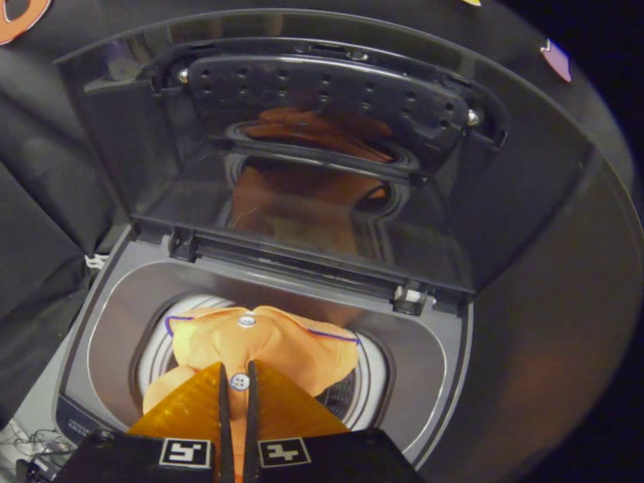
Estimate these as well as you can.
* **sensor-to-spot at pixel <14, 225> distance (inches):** 18.2
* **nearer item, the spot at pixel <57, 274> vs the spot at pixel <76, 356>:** spot at pixel <76, 356>
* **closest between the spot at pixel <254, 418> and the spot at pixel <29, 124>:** spot at pixel <254, 418>
